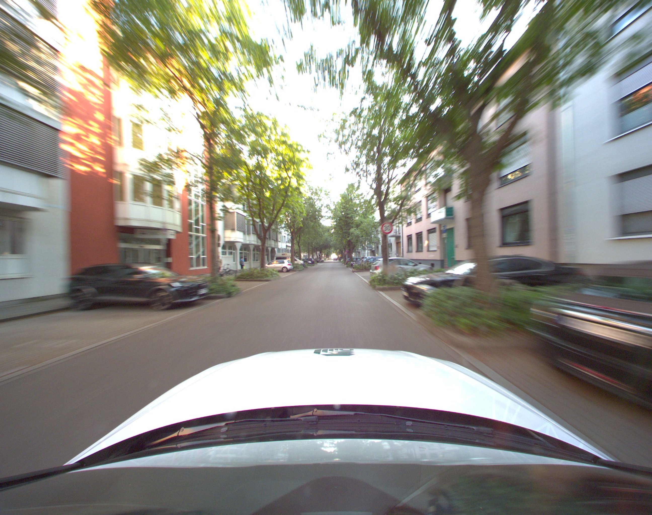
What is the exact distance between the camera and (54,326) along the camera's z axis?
20.1ft

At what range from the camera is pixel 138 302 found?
8.03 m

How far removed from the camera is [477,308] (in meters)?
4.51

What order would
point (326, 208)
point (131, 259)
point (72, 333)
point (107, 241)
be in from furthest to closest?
point (326, 208) → point (131, 259) → point (107, 241) → point (72, 333)

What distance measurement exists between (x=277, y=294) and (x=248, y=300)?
1.66 m

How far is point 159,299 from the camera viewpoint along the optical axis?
7925mm

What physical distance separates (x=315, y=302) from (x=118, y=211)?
12216mm

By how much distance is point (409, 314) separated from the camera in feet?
21.3

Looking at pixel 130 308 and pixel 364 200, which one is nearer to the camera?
pixel 130 308

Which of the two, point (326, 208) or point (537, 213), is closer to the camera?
point (537, 213)

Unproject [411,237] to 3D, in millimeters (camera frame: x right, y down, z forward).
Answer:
(9112, -2076, 27600)

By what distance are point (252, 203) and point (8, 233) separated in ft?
38.6

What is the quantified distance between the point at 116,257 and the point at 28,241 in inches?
150

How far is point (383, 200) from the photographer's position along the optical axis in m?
13.0

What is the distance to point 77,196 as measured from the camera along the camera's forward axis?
10.9 metres

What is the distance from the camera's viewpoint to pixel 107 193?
12368 millimetres

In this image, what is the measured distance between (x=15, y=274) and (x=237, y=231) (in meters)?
17.3

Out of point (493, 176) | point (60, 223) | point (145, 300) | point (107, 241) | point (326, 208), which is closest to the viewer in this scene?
point (493, 176)

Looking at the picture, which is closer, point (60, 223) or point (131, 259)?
point (60, 223)

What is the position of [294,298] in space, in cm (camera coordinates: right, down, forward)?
(-136, 159, 925)

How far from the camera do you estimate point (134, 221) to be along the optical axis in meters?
13.1

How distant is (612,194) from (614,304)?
8.26 metres

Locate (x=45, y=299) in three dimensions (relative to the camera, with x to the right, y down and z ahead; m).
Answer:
(-10.95, 1.64, 9.36)
